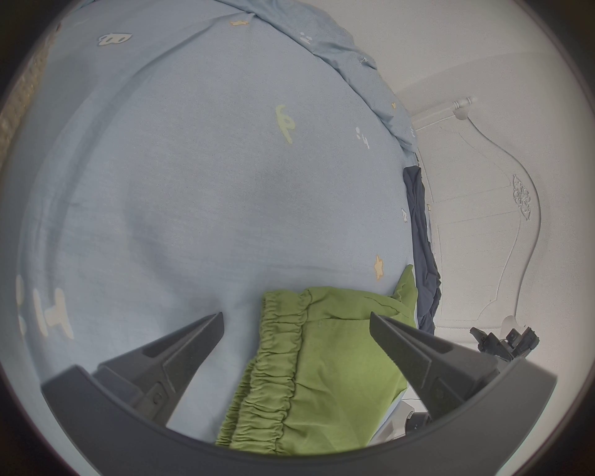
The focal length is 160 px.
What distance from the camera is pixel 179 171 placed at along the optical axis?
0.260ft

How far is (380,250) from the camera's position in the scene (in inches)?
9.21

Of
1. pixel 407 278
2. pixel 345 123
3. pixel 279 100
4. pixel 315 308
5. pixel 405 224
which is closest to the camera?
pixel 315 308

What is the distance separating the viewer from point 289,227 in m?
0.128

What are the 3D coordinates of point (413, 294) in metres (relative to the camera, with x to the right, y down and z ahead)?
(0.236, 0.114, 0.274)

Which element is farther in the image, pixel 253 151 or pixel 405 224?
pixel 405 224

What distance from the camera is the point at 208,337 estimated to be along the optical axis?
0.222 feet

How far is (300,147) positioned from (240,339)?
173mm

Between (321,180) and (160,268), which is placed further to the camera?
(321,180)

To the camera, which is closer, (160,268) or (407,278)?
(160,268)

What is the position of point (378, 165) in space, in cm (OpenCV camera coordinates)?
(16.7, -15.0, 29.5)

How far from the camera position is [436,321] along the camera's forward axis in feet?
2.039

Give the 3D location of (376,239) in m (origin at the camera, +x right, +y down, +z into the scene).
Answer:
(0.118, 0.002, 0.229)

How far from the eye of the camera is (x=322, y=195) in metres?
0.159

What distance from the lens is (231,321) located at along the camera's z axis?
0.088 metres

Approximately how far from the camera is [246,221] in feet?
0.344

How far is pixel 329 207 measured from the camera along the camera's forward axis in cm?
16.4

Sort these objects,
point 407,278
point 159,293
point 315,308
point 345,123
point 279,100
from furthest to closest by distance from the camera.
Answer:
point 407,278 → point 345,123 → point 279,100 → point 315,308 → point 159,293

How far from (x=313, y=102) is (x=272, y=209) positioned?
183mm

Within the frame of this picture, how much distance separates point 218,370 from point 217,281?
5.8cm

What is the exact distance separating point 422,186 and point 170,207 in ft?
2.117

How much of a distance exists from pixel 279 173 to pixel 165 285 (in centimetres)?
11.3

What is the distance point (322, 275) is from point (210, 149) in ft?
0.443
